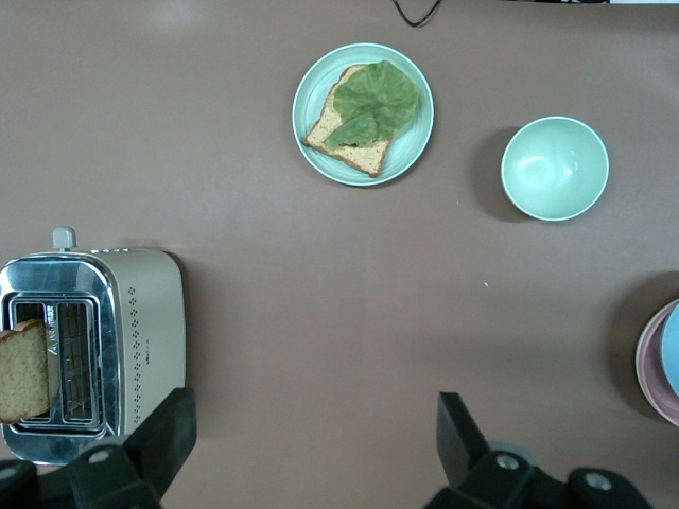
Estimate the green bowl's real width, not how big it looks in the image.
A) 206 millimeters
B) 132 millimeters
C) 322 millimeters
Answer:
B
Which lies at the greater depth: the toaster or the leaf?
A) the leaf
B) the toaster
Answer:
A
